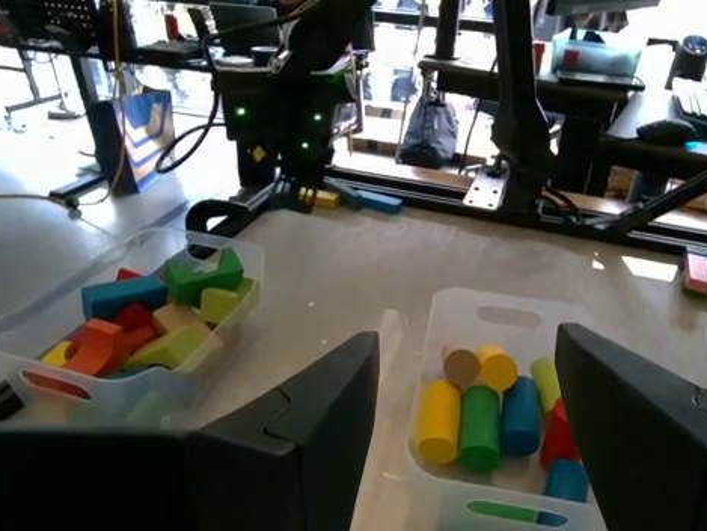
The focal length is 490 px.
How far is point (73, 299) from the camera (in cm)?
41.6
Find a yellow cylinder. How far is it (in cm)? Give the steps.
Pixel: (439, 418)
Edge pixels: (434, 462), (441, 380)
Span in pixels = √((441 - 434)² + (462 - 380)²) = 82 px
Real span ≈ 6.3 cm
Distance from the camera = focal length · real span / span in pixels = 490 · 6.3 / 82 = 37.6 cm
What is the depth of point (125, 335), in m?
0.401
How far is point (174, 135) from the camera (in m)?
3.063
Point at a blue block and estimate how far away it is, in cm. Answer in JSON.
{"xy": [140, 290], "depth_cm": 42.0}
